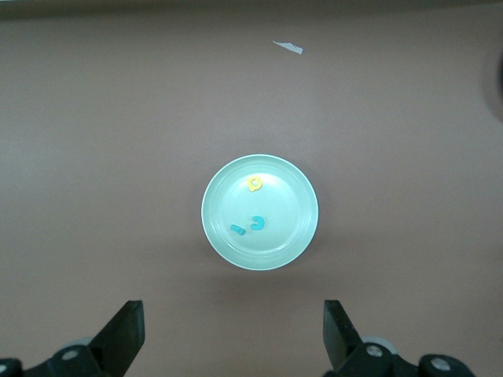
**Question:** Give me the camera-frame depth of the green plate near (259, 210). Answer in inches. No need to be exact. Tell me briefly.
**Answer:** Approximately 21 inches.

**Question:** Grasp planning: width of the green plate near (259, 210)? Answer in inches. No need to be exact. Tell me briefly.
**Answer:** I'd estimate 8 inches.

